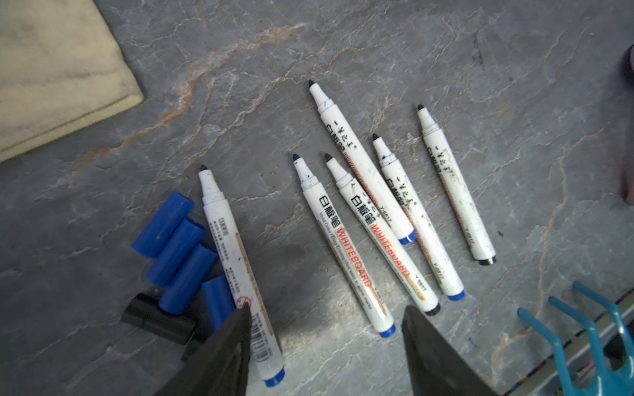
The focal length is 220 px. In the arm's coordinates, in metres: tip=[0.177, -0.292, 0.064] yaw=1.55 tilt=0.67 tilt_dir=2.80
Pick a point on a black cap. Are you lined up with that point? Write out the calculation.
Black cap: pixel (154, 316)
Spot straight below the gripper: (299, 292)
Error right in the image: about -0.079 m
Error up in the image: about -0.006 m
Image right, in the arm's axes = (cos(yaw), sin(yaw)) = (cos(1.55), sin(1.55)) = (0.021, 1.000)
Image up, in the arm's axes = (-sin(yaw), cos(yaw)) = (-1.000, 0.021)
Move = error right * image right + error up * image up = -0.079 * (0.021, 1.000) + (-0.006) * (-1.000, 0.021) = (0.004, -0.079) m
Goal = tip + move = (0.177, -0.292) + (0.004, -0.079) = (0.181, -0.371) m
Length of the move = sqrt(0.004^2 + (-0.079)^2) = 0.079 m
Lined up (within 0.02 m)? 0.079 >= 0.02, so no
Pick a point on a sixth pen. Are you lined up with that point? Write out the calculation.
Sixth pen: pixel (237, 270)
Spot straight below the gripper: (299, 292)
Error right in the image: about -0.038 m
Error up in the image: about 0.016 m
Image right, in the arm's axes = (cos(yaw), sin(yaw)) = (cos(1.55), sin(1.55)) = (0.021, 1.000)
Image up, in the arm's axes = (-sin(yaw), cos(yaw)) = (-1.000, 0.021)
Move = error right * image right + error up * image up = -0.038 * (0.021, 1.000) + 0.016 * (-1.000, 0.021) = (-0.017, -0.038) m
Goal = tip + move = (0.177, -0.292) + (-0.017, -0.038) = (0.160, -0.330) m
Length of the move = sqrt((-0.017)^2 + (-0.038)^2) = 0.042 m
Lined up (within 0.02 m)? 0.042 >= 0.02, so no
